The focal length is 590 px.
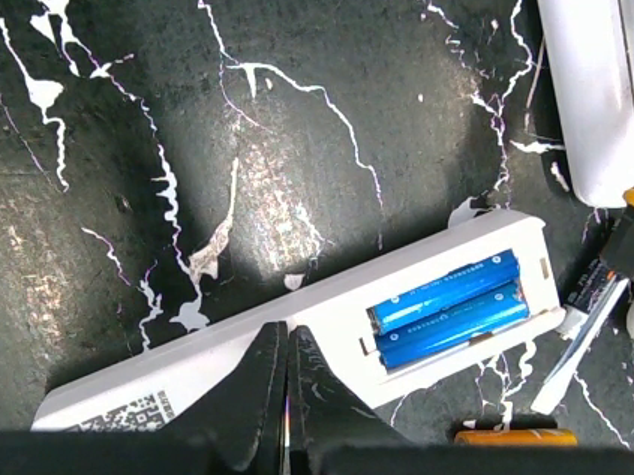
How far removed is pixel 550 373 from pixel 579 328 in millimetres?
19

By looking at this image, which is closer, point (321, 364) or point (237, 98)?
point (321, 364)

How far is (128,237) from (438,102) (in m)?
0.10

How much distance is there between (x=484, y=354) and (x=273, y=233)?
0.07 m

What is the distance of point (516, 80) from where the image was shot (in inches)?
6.95

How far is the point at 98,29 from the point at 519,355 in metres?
0.16

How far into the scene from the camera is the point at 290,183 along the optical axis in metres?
0.16

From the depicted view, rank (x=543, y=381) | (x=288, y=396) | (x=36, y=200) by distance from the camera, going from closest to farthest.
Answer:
1. (x=288, y=396)
2. (x=36, y=200)
3. (x=543, y=381)

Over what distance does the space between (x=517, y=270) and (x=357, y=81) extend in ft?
0.23

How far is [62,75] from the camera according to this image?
0.14 meters

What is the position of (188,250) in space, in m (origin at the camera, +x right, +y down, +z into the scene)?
(-0.036, 0.004, 0.160)

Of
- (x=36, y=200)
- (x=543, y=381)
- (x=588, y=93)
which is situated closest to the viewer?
(x=36, y=200)

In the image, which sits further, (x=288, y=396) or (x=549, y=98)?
(x=549, y=98)

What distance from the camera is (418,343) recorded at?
16.3 cm

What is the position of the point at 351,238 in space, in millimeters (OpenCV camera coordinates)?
(10, 1, 172)

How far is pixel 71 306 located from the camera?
0.15 m

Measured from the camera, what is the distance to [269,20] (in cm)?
15.3

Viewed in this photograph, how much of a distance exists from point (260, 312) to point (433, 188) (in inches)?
2.50

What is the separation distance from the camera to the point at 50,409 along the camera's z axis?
0.15 meters

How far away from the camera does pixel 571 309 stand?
192mm

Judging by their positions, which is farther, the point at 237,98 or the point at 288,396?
the point at 237,98

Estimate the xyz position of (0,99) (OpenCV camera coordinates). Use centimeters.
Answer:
(-7.7, -3.4, 14.0)

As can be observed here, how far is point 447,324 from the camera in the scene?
163 millimetres
